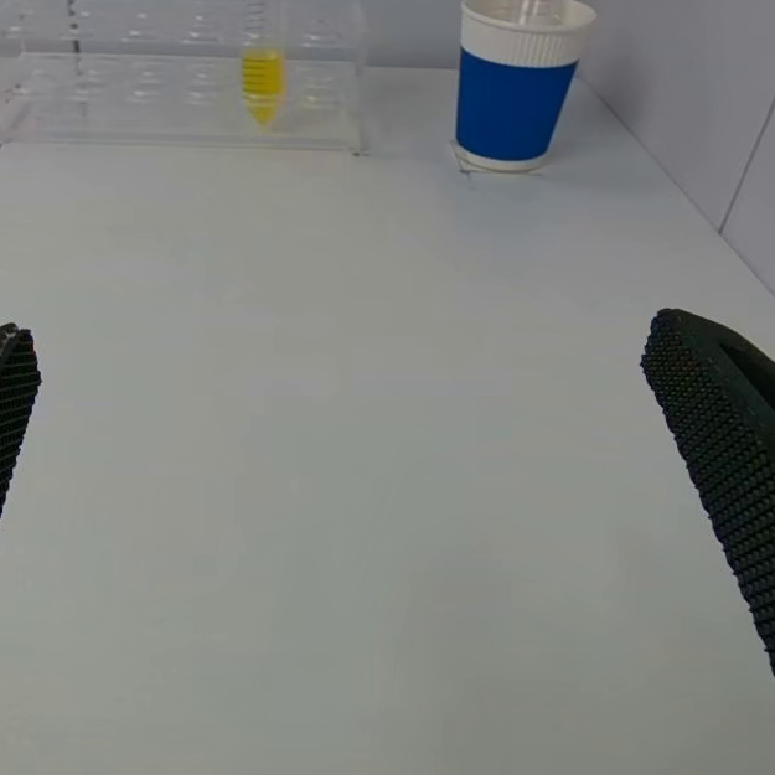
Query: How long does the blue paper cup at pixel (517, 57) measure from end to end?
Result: It comes to about 88 mm.
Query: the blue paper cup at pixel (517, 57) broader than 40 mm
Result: yes
